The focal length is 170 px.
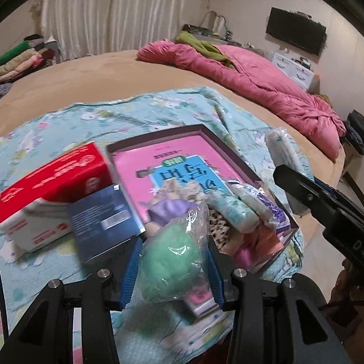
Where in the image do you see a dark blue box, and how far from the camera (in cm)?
(104, 218), 16.9 cm

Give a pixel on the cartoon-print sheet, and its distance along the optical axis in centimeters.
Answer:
(146, 111), 45.4 centimeters

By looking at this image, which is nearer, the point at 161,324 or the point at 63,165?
the point at 161,324

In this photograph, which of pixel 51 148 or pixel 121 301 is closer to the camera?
pixel 121 301

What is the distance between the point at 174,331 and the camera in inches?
5.82

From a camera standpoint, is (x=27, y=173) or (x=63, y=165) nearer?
(x=63, y=165)

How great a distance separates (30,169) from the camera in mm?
269

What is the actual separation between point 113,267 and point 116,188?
13.0cm

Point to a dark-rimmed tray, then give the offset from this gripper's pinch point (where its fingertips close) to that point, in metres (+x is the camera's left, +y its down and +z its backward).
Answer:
(233,156), offset (-0.112, -0.098, -0.211)

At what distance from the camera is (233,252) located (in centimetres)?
20.0

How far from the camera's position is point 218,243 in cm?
18.2

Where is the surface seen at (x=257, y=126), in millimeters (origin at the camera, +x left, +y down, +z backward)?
(-236, -174, -481)

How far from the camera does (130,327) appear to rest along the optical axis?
14.2cm

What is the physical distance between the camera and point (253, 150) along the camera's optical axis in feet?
1.332

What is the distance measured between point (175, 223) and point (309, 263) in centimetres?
31.5

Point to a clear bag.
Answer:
[174,257]

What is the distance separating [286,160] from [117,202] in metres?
0.176

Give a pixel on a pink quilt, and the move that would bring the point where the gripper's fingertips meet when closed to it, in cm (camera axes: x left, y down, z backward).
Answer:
(258, 81), offset (-37.9, -53.5, -54.2)

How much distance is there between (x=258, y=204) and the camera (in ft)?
0.696

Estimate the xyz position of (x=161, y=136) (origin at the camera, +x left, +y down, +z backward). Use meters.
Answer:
(0.042, -0.095, -0.347)

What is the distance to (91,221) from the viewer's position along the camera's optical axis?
0.165 metres

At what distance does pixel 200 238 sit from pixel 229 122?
1.373ft
